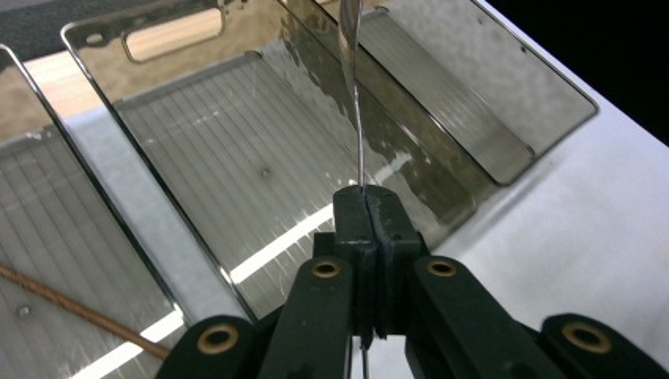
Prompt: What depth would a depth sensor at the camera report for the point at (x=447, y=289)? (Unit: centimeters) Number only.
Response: 6.5

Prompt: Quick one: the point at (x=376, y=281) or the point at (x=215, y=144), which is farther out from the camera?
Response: point at (x=215, y=144)

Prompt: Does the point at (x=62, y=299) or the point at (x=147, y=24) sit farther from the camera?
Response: point at (x=147, y=24)

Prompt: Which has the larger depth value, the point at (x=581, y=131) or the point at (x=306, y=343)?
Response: point at (x=581, y=131)

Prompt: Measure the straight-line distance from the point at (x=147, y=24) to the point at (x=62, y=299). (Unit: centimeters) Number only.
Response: 20.0

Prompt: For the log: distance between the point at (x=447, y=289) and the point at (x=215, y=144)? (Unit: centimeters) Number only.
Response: 26.2

